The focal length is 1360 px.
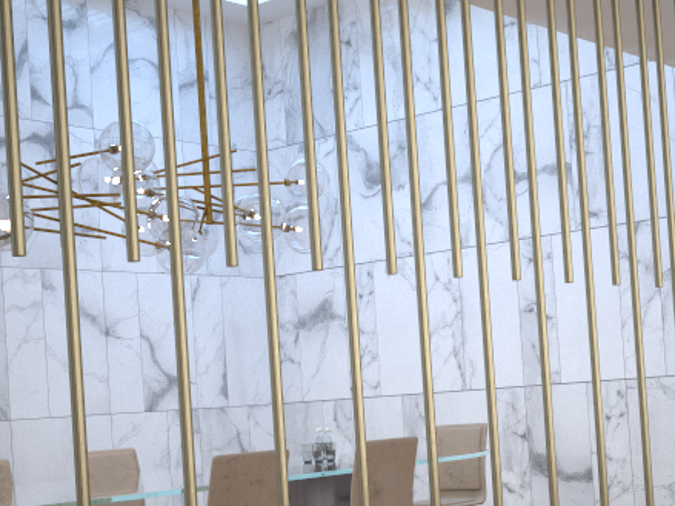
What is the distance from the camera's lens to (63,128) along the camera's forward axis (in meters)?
2.44

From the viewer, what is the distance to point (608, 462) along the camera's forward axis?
10.9 metres

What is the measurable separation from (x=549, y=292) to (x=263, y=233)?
8.77 meters

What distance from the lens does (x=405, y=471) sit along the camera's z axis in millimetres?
7334

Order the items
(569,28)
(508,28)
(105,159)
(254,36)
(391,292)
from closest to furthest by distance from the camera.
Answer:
(254,36)
(569,28)
(105,159)
(508,28)
(391,292)

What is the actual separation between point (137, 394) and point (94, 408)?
49 centimetres

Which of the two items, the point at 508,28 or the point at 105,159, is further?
the point at 508,28

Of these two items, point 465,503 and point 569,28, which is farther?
point 465,503

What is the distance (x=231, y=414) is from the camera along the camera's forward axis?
13035 millimetres

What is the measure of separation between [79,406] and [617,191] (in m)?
8.99

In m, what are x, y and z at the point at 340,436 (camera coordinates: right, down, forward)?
(0.03, 1.73, 12.88)

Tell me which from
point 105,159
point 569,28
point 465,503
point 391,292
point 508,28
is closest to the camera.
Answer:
point 569,28

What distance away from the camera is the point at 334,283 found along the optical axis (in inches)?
512

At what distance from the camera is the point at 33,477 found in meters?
11.4

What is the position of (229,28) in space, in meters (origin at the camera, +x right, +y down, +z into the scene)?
(-1.03, -2.18, 13.67)

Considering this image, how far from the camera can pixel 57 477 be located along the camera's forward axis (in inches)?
454

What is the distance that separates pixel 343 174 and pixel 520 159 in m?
8.79

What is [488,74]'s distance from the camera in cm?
1187

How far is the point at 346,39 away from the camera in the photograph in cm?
1302

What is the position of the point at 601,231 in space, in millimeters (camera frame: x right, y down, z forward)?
(2151, -179, 11009)

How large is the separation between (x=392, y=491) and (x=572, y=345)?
425cm

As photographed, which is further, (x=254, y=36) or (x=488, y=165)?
(x=488, y=165)

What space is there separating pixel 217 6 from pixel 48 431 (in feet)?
30.4
